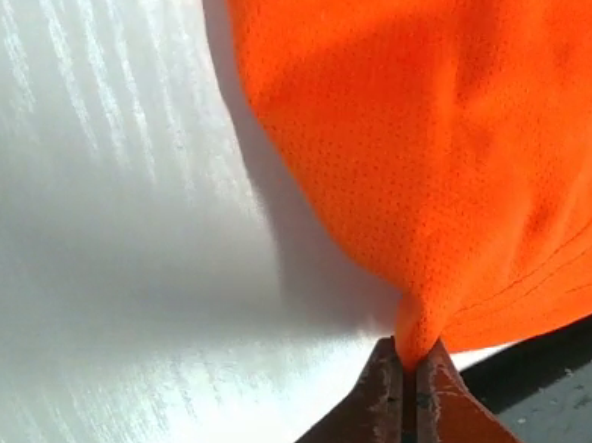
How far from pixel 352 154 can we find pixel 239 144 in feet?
0.069

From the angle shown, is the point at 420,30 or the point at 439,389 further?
the point at 420,30

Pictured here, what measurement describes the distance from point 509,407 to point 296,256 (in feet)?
0.301

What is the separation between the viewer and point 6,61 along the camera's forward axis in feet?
0.358

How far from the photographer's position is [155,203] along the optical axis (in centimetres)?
12.5

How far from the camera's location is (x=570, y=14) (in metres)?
0.141

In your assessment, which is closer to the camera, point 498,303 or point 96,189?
point 96,189

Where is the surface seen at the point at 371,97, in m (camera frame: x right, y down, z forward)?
(0.015, -0.024, 0.126)

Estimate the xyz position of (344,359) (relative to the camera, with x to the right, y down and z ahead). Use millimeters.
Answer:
(12, 33, 155)

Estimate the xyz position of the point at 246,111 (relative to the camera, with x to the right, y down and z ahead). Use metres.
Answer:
(-0.008, -0.020, 0.125)

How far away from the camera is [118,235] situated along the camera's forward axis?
0.125 m

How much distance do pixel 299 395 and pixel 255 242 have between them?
4.2cm

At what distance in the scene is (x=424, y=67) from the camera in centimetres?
12.9

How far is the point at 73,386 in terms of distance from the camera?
0.131 metres

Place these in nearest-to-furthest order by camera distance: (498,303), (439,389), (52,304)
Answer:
1. (439,389)
2. (52,304)
3. (498,303)

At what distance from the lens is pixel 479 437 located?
0.083 meters

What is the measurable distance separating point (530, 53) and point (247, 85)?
6.2 cm

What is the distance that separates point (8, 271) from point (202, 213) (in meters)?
0.033

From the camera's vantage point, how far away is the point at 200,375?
5.57 inches

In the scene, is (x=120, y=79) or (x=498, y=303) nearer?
(x=120, y=79)

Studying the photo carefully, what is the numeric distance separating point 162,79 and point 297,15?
26 mm

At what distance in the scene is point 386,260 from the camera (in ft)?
0.431

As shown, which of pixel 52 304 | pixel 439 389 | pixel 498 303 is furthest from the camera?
pixel 498 303
